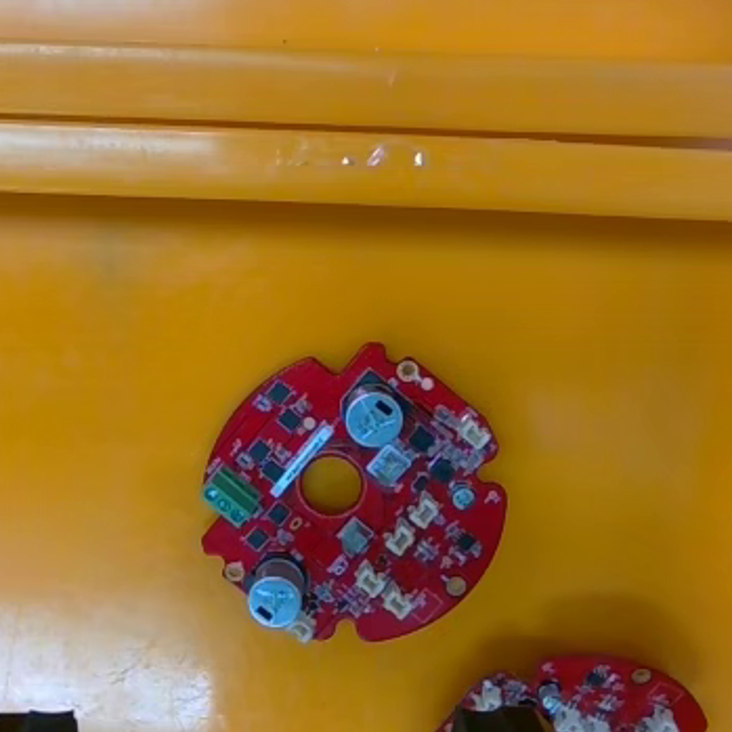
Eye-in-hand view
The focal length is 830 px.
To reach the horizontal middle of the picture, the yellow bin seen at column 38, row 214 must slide right.
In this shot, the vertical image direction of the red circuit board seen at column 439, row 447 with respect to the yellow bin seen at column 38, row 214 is down.
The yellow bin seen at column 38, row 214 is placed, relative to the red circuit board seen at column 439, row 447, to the left in this shot.
